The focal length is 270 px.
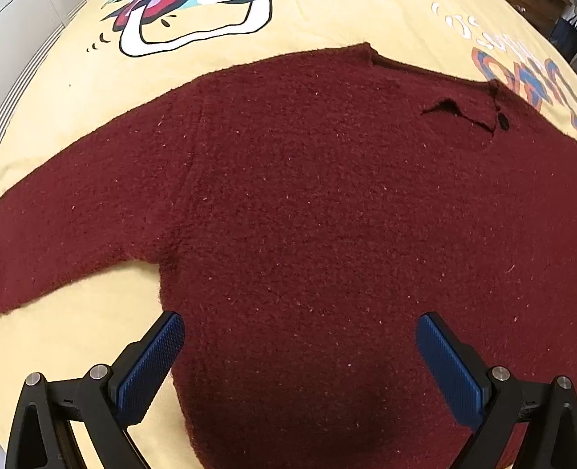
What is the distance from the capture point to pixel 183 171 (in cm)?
20.6

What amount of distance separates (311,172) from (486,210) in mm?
160

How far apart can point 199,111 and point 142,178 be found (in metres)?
0.080

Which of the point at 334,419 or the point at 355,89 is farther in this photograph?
the point at 355,89

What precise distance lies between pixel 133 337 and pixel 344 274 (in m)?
0.174

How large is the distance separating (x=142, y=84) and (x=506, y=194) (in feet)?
1.374

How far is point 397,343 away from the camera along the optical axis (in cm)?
17.5

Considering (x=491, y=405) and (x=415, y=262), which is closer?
(x=491, y=405)

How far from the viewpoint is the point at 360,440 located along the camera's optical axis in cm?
15.4

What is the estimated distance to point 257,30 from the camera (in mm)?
279

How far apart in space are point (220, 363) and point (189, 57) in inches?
13.03

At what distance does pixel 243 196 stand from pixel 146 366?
146 mm

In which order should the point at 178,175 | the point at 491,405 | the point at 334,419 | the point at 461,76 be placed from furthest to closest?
1. the point at 461,76
2. the point at 178,175
3. the point at 334,419
4. the point at 491,405

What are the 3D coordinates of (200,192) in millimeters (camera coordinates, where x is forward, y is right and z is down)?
(202, -68, -32)

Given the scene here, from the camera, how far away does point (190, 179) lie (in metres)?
0.204

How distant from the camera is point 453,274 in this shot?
18.6cm

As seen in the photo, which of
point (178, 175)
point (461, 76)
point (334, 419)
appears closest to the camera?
point (334, 419)

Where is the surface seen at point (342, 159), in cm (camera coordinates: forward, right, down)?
(21.0, 4.3, -6.0)

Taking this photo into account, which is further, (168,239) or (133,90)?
(133,90)

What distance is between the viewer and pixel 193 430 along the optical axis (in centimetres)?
15.8

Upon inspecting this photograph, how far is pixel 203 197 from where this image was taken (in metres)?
0.200

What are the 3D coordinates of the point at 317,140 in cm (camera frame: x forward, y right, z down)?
(21.5, 2.3, -7.7)

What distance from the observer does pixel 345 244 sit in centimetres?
19.3
